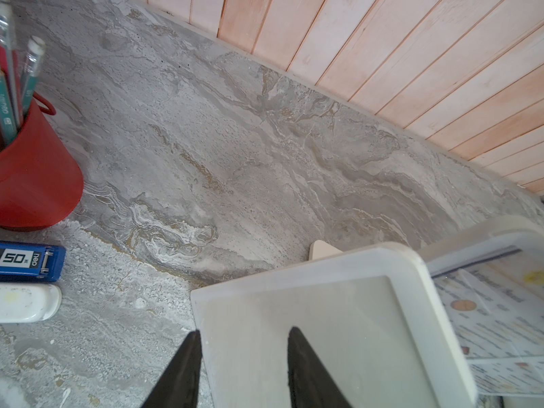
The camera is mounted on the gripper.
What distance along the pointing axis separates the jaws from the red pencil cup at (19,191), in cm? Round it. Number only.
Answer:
9
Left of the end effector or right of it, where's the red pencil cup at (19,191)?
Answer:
left
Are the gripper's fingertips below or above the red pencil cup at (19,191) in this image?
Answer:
below
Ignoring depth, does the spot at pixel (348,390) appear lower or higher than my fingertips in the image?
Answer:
lower
